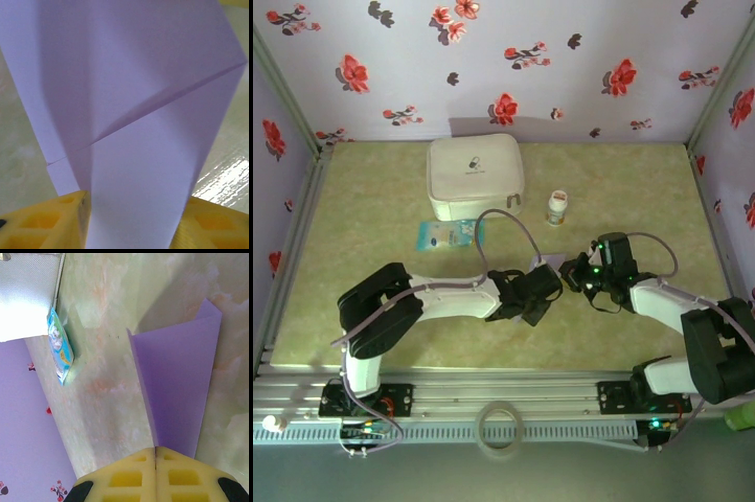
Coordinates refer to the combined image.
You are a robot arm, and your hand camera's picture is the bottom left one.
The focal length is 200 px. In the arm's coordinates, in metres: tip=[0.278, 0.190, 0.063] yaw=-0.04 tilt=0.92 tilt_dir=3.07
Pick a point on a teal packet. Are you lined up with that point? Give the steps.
Teal packet: at (60, 349)
Where the gripper would land if lowered vertically: (221, 416)
Error right in the picture ~ -0.239 m
Error up in the picture ~ -0.001 m
Picture right, in the arm's axes = (cos(yaw), sin(yaw)) = (cos(-0.04), sin(-0.04)) = (0.999, -0.040)
Picture up, in the arm's axes = (-sin(yaw), cos(yaw)) = (0.040, 0.999)
Move = error right * picture right + error up * picture up = -0.239 * (0.999, -0.040) + (-0.001) * (0.040, 0.999) = (-0.239, 0.009) m
New position = tip + move = (0.278, 0.190) + (-0.239, 0.009) = (0.039, 0.199) m
Length of the move = sqrt((-0.239)**2 + 0.009**2) = 0.239 m
Lined up (within 0.02 m)? 0.239 >= 0.02, so no
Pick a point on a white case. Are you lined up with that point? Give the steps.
White case: at (15, 294)
Where the gripper would land if lowered vertically: (221, 416)
Error right in the picture ~ -0.255 m
Error up in the picture ~ 0.072 m
Picture right, in the arm's axes = (cos(yaw), sin(yaw)) = (cos(-0.04), sin(-0.04)) = (0.999, -0.040)
Picture up, in the arm's axes = (-sin(yaw), cos(yaw)) = (0.040, 0.999)
Move = error right * picture right + error up * picture up = -0.255 * (0.999, -0.040) + 0.072 * (0.040, 0.999) = (-0.252, 0.082) m
New position = tip + move = (0.278, 0.190) + (-0.252, 0.082) = (0.026, 0.272) m
Length of the move = sqrt((-0.252)**2 + 0.082**2) = 0.265 m
Lined up (within 0.02 m)? 0.265 >= 0.02, so no
